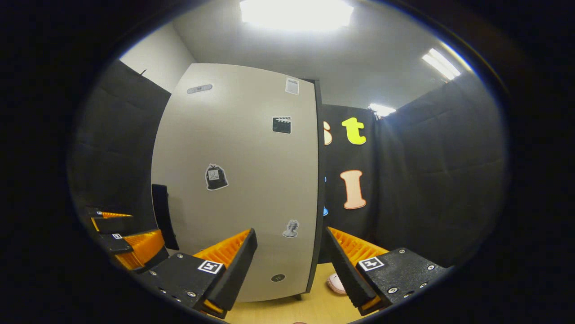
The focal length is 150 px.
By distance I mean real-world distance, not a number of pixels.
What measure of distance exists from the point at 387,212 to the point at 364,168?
402mm

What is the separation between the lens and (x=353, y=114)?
115.5 cm

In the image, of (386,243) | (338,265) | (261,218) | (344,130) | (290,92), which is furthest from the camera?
(344,130)

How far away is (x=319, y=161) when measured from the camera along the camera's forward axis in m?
0.324

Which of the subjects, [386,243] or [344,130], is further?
[344,130]

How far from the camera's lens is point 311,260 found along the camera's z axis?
0.294 m

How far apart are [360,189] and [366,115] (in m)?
0.802

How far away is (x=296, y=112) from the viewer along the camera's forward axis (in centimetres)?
31.7

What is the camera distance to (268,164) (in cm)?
27.3

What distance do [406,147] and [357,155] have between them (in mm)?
398

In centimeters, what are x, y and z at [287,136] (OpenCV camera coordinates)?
(-0.1, -7.1, 30.0)

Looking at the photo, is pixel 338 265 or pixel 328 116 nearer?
pixel 338 265

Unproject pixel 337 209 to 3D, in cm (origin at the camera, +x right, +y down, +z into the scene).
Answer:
(31.0, 31.5, 83.6)

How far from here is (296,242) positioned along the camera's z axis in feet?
0.923

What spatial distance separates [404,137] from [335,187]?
669mm

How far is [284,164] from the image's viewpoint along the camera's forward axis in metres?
0.289

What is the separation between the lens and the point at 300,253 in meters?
0.283

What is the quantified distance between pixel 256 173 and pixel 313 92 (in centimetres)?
29.4

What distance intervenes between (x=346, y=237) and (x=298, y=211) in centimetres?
18.8

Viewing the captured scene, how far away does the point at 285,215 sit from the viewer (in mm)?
277

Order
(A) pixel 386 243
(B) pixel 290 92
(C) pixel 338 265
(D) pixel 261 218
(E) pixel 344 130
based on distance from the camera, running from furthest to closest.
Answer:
(E) pixel 344 130 > (A) pixel 386 243 > (B) pixel 290 92 > (D) pixel 261 218 > (C) pixel 338 265

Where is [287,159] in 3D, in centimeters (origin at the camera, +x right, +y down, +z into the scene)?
(-0.2, -1.5, 29.3)

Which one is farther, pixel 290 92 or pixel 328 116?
pixel 328 116
